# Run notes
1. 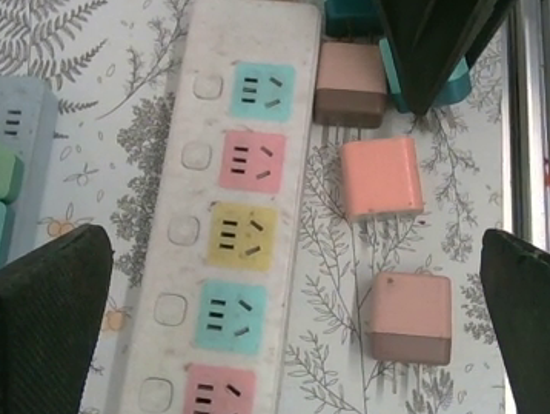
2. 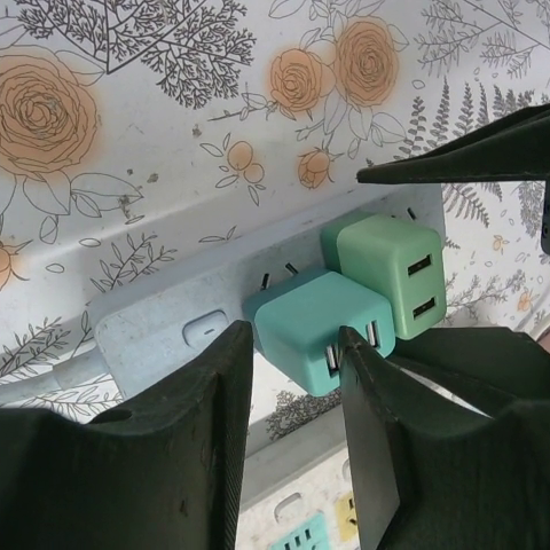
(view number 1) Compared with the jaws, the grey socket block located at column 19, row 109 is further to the left in the image.
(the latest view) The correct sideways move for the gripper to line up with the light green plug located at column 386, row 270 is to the right.
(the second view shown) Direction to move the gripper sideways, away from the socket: right.
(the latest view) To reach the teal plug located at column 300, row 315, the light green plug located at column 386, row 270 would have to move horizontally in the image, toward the left.
